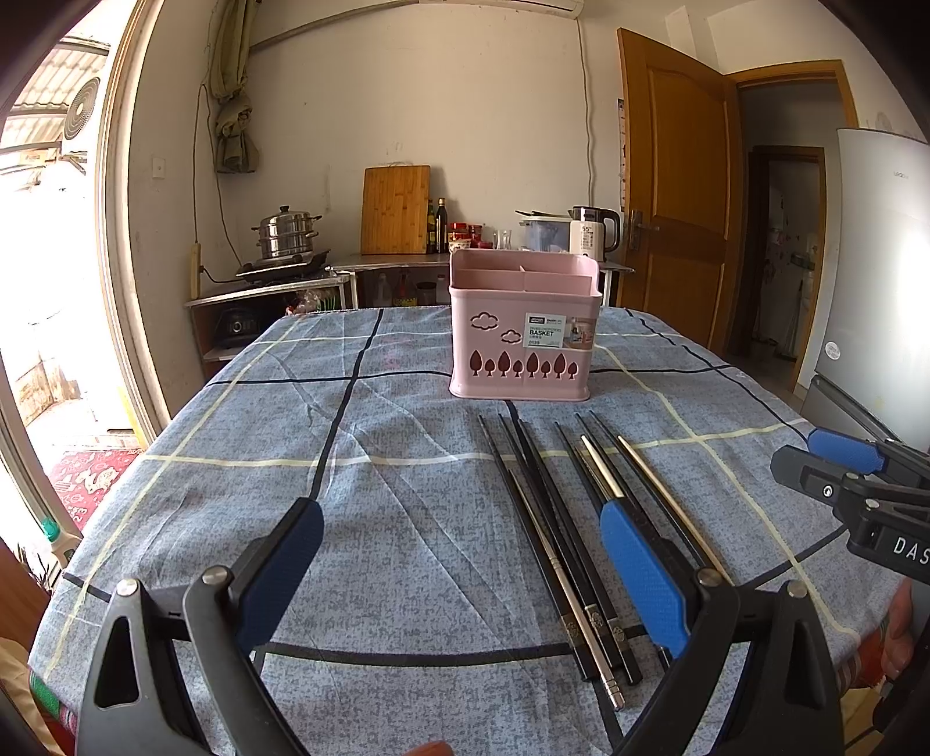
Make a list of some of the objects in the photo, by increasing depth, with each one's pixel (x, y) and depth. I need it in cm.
- black chopstick: [583, 658], 12.8 cm
- black chopstick: [618, 650], 12.8 cm
- pink plastic basket: [523, 327], 32.1 cm
- wooden door: [685, 167], 112.6 cm
- electric kettle: [587, 230], 118.5 cm
- clear plastic container: [542, 233], 139.3 cm
- wooden cutting board: [395, 202], 142.0 cm
- dark glass bottle: [441, 216], 147.2 cm

